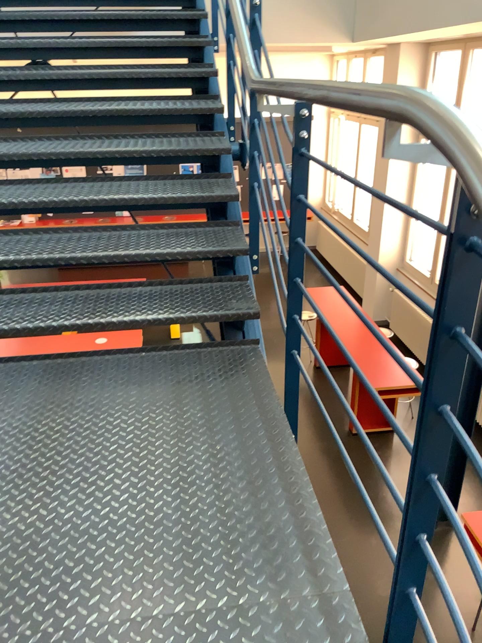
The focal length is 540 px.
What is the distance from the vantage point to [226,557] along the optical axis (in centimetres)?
123

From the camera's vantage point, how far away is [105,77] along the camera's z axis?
320cm

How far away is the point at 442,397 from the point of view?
831 mm

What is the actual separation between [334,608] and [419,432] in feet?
1.60

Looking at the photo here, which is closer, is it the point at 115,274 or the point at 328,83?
the point at 328,83

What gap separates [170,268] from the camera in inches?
94.1

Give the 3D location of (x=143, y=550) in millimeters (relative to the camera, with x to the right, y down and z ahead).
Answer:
(-225, 548, 1250)

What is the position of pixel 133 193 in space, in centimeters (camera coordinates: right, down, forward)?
(-50, -57, 251)

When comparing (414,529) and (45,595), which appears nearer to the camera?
(414,529)

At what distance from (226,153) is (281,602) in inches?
83.2

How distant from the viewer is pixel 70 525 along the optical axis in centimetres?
132

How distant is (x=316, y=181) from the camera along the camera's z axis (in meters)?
1.33

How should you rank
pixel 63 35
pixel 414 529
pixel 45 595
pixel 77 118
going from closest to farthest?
1. pixel 414 529
2. pixel 45 595
3. pixel 77 118
4. pixel 63 35

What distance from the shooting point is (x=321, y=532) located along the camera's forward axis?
129 centimetres

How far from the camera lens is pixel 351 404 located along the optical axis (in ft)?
4.25

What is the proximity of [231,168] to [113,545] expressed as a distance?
188 cm

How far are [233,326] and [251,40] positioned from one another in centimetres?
104

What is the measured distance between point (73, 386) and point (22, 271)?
71 centimetres

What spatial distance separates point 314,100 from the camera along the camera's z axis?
877 mm

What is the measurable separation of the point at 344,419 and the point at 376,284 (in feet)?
1.41

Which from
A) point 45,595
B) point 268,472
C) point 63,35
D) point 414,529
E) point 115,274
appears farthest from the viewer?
point 63,35

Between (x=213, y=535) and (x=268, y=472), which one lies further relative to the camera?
(x=268, y=472)

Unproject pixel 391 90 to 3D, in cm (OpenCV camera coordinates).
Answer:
(18, -27, 65)
